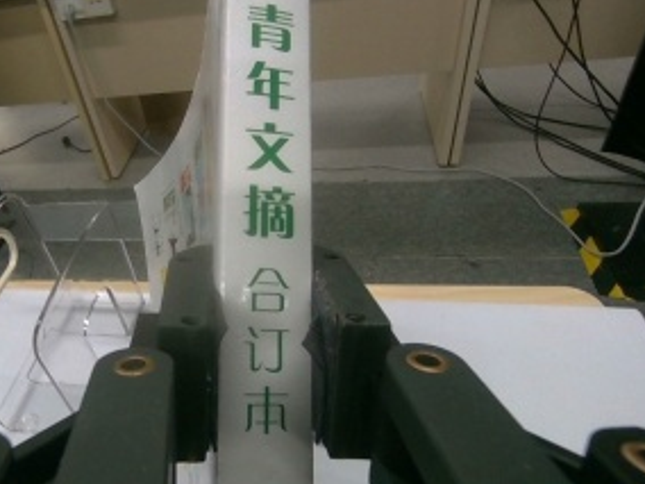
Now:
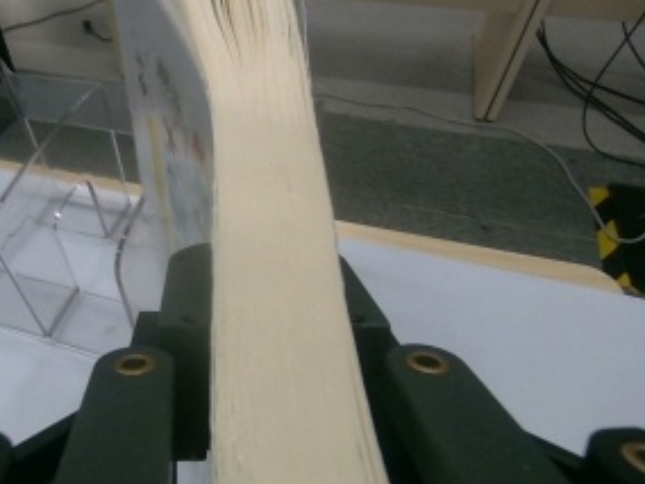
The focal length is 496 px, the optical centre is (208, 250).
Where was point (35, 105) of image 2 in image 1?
[50, 229]
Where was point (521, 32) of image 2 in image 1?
[461, 85]
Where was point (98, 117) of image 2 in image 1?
[109, 230]
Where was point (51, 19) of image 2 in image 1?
[31, 140]
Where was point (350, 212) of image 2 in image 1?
hidden
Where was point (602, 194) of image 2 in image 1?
[574, 214]
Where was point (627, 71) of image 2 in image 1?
[564, 101]
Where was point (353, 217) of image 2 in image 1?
hidden
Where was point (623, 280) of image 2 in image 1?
[615, 292]
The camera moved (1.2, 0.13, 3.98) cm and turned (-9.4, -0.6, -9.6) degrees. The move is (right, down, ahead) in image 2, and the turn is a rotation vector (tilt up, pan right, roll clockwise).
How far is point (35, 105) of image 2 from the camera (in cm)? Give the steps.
In image 1: (50, 229)
Lens distortion: small
Without the rotation = (50, 229) rotated by (9.4, 0.6, 9.6) degrees = (65, 120)
Parallax in x = 65 - 35 = 30 px
Pixels from centre = 65 - 208 = -143 px
Depth = (focal length * move right - pixels from centre * move ahead) / parallax = (496 * 1.2 - (-143) * 3.98) / 30 = (595.2 - (-569.14)) / 30 = 1164.34 / 30 = 38.8 cm
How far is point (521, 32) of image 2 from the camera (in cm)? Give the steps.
In image 1: (461, 85)
Lens distortion: small
Without the rotation = (461, 85) rotated by (9.4, 0.6, 9.6) degrees = (517, 37)
Parallax in y = 37 - 32 = 5 px, too small to triangulate
Depth by eye ≈ 131.0 cm
